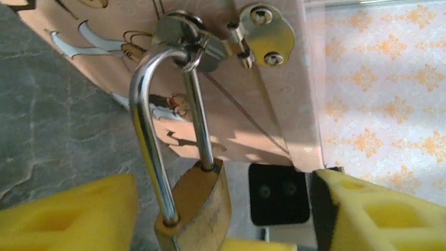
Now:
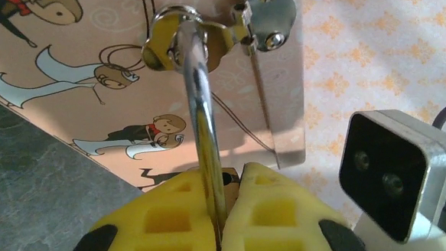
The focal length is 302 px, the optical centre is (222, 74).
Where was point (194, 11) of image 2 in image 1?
moved
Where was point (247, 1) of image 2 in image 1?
moved
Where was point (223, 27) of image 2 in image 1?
moved
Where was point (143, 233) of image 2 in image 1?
on the gripper
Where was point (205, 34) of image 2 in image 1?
moved
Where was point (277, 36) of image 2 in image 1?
moved
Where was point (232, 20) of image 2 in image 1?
moved
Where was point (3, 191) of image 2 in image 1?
hidden
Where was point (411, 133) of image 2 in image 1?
out of view
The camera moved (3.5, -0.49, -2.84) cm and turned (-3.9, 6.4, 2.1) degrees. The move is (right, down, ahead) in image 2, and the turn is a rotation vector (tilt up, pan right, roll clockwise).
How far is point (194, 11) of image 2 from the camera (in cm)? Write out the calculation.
Same point in image 1: it moved, so can't triangulate
Estimated depth: about 6.6 cm
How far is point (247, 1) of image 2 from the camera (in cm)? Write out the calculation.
Same point in image 1: it moved, so can't triangulate
Estimated depth: about 6.3 cm
